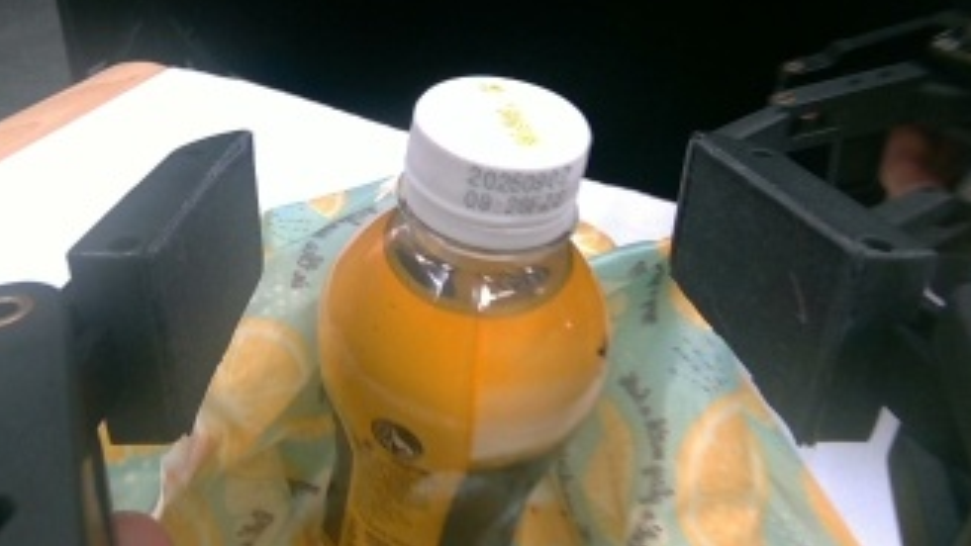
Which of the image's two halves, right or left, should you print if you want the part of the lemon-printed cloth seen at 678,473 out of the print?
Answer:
left
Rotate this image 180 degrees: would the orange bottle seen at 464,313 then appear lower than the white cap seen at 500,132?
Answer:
no
